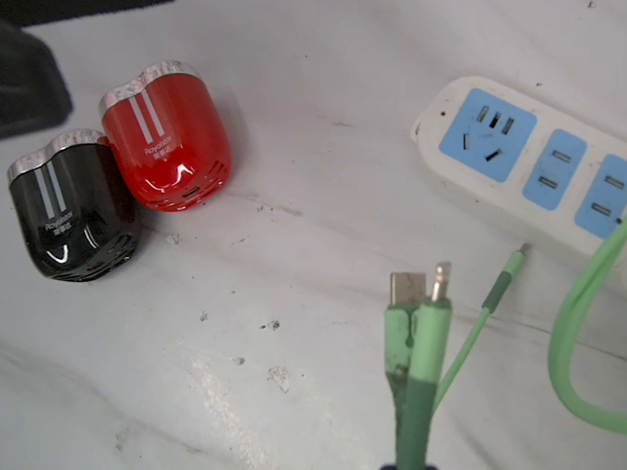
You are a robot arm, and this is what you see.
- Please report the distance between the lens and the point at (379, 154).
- 0.232 m
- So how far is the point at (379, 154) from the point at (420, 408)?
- 0.167 m
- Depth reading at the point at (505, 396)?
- 0.182 m
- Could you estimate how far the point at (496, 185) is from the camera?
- 0.179 m
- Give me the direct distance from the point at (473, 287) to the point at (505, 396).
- 0.048 m
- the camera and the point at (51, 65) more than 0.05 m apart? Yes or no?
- yes
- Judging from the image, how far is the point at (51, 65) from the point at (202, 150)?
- 0.149 m
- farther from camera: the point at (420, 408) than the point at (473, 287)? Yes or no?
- no
